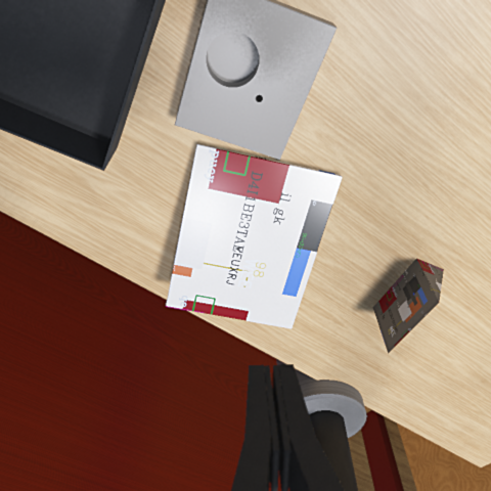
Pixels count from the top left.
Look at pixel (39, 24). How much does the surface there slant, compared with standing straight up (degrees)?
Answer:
Approx. 90°.
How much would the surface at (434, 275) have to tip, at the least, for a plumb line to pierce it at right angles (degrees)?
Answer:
Approx. 90°.
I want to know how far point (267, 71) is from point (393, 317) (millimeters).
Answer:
Approx. 221 millimetres.
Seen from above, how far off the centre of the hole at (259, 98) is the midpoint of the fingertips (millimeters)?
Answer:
Approx. 16 millimetres.
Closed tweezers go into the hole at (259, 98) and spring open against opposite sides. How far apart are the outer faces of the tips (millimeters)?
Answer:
Approx. 5 millimetres.
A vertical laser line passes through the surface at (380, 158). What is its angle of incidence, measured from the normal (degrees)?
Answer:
Approx. 0°.
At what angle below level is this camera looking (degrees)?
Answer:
Approx. 54°.
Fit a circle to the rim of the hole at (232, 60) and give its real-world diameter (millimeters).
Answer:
Approx. 31 millimetres.
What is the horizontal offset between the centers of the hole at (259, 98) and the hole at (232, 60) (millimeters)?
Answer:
Approx. 27 millimetres.
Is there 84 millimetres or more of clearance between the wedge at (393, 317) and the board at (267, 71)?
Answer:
Yes.
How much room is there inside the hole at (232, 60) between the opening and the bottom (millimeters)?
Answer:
Approx. 10 millimetres.
